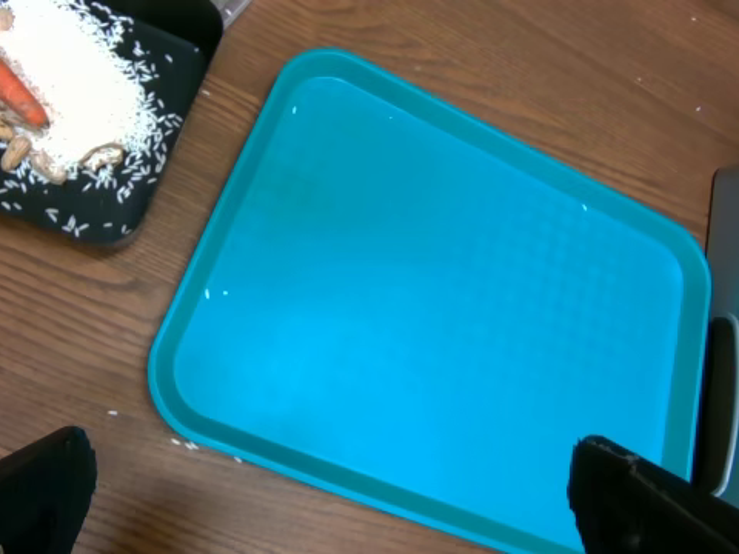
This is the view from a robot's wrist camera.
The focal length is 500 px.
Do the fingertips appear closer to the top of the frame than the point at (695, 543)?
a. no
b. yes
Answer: b
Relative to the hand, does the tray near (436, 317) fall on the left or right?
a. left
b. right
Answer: b
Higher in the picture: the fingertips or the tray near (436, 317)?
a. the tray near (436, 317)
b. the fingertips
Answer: a
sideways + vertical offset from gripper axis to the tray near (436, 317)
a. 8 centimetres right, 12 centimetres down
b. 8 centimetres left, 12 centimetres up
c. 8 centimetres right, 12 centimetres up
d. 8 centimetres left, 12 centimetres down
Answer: a
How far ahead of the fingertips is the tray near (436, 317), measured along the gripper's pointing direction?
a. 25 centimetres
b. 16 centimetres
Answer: a
